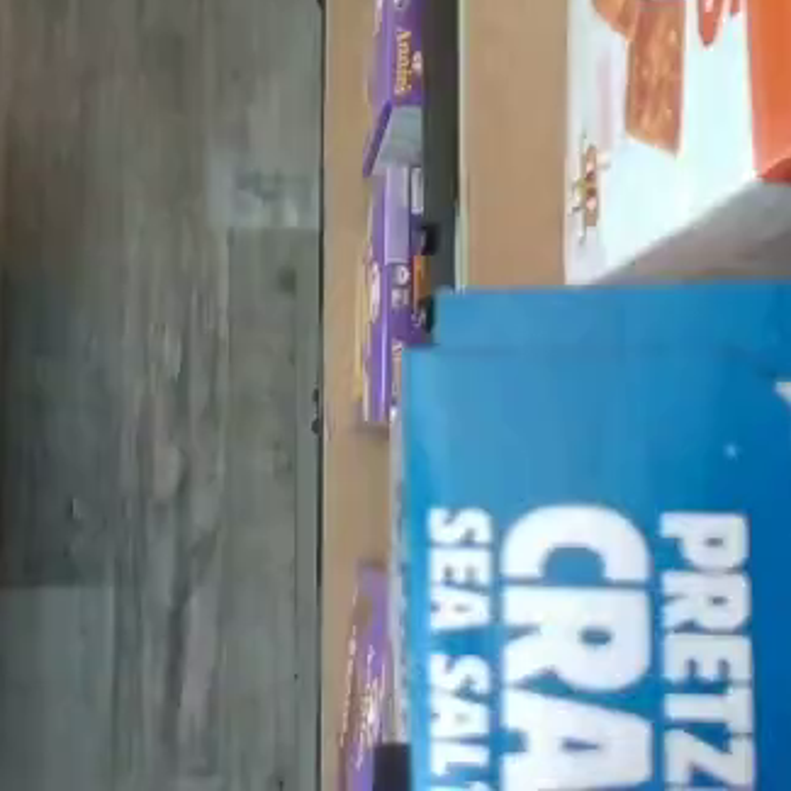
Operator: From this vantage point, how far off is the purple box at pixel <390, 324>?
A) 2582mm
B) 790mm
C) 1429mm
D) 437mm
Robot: B) 790mm
